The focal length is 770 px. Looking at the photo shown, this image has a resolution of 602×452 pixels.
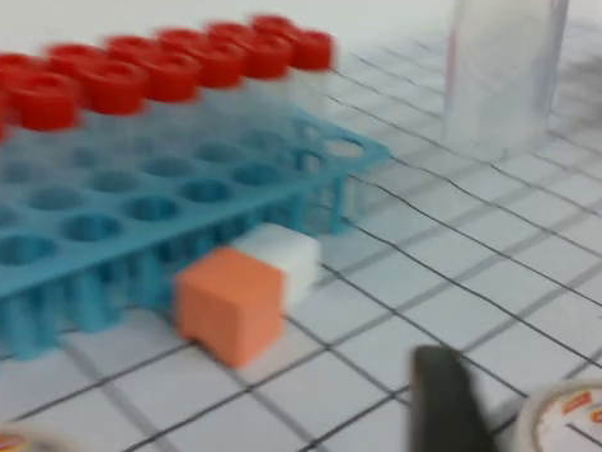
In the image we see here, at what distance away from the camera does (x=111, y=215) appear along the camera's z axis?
355mm

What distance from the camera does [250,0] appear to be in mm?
672

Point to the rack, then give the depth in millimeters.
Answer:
[24,286], 307 millimeters

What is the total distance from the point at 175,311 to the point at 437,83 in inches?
17.76

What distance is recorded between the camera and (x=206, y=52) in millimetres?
392

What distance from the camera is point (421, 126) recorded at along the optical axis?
25.09 inches

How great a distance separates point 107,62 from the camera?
361 mm

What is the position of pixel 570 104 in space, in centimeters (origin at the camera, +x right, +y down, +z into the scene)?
(24.8, -11.2, 72.1)

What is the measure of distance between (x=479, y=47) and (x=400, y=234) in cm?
16.2

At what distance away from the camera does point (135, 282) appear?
37.1 cm

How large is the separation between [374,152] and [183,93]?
5.14 inches

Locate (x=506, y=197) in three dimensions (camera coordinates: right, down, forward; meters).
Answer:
(0.140, -0.020, 0.532)

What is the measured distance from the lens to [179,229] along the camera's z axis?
35.3cm

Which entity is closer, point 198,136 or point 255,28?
point 198,136

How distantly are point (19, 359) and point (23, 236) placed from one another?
5.4 cm

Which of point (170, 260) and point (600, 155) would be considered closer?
point (170, 260)

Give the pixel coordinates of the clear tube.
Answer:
(512,6)

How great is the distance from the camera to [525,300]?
419 mm

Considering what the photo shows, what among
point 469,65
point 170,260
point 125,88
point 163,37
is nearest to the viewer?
point 125,88
